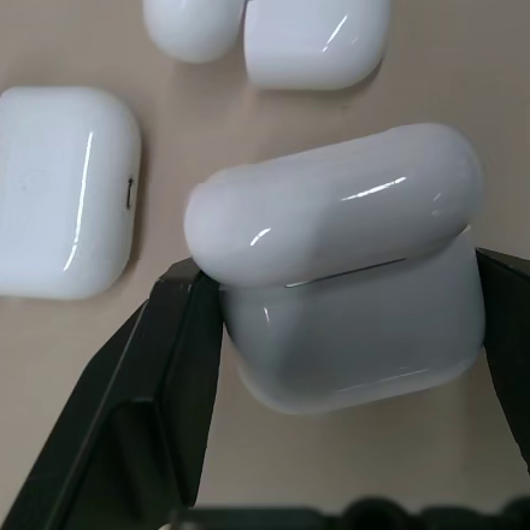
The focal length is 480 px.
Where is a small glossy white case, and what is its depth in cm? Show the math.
Position in the image: (47, 198)
Edges: (21, 296), (30, 88)
Apparent size = √((30 - 21)² + (296 - 88)²) = 208 px
Real size ≈ 4.5 cm
Depth = focal length × real size / apparent size = 480 × 4.5 / 208 = 10.4 cm
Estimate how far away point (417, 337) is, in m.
0.083
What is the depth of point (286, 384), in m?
0.084
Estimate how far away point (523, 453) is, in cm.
7.5
